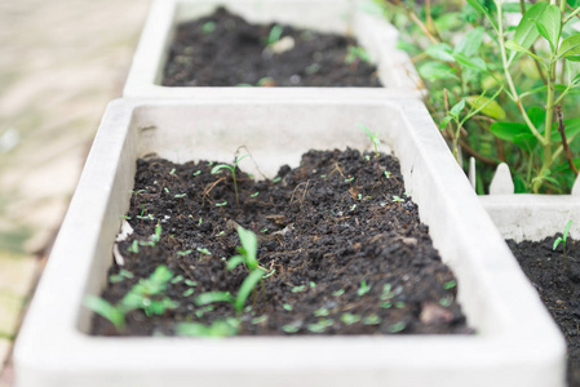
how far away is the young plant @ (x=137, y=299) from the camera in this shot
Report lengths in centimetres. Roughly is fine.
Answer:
47
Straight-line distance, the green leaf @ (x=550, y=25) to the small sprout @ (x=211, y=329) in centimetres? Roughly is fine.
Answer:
29
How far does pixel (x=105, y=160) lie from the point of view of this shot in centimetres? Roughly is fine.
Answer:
56
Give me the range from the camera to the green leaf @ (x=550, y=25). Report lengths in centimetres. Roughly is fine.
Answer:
58
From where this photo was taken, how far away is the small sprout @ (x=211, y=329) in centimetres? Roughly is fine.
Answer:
45
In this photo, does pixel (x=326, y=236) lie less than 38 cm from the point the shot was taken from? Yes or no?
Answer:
No.
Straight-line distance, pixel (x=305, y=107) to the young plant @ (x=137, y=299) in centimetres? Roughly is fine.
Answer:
25
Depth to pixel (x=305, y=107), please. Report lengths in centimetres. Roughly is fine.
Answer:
68
